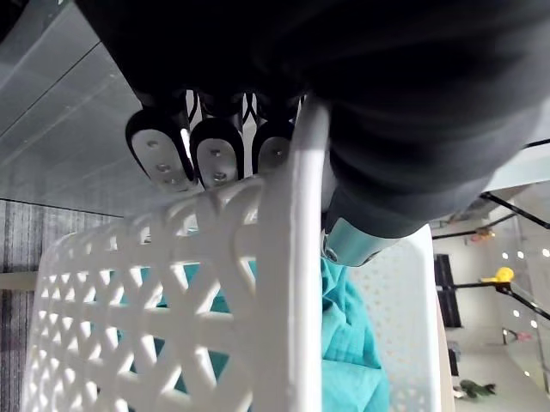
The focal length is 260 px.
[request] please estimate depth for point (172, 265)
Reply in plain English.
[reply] From the lens, point (172, 265) is about 9.2 centimeters away.
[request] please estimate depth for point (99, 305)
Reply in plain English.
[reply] From the lens, point (99, 305) is about 12.1 centimeters away.
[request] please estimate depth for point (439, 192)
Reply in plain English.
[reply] From the lens, point (439, 192) is about 6.3 centimeters away.
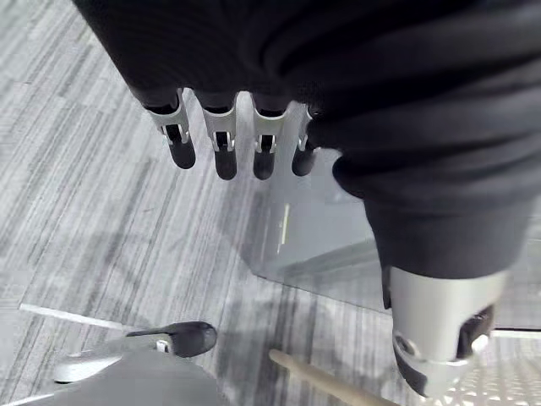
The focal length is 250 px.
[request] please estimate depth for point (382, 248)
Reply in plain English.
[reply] From the lens, point (382, 248) is about 7.0 centimeters away.
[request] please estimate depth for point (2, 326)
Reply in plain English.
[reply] From the lens, point (2, 326) is about 45.8 centimeters away.
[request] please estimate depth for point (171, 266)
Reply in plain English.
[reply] From the lens, point (171, 266) is about 57.6 centimeters away.
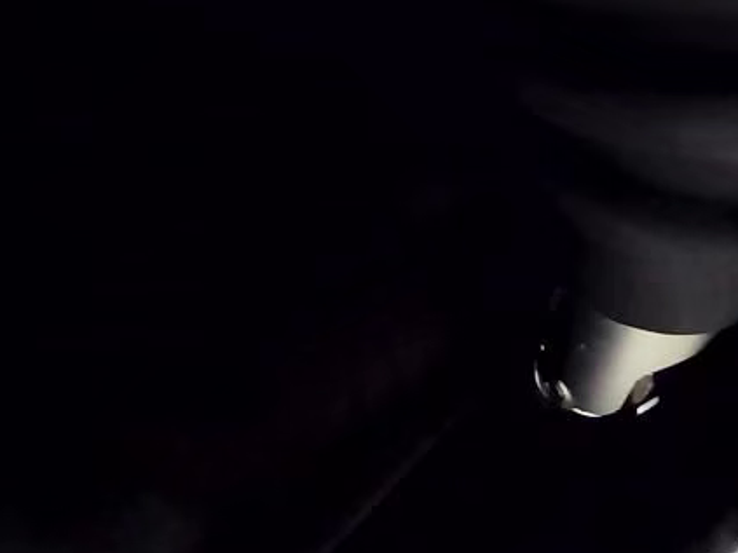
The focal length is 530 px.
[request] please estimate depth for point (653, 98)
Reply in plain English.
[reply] From the lens, point (653, 98) is about 6.1 centimeters away.
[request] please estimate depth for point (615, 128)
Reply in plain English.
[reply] From the lens, point (615, 128) is about 6.8 centimeters away.
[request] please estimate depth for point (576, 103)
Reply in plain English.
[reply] From the lens, point (576, 103) is about 6.8 centimeters away.
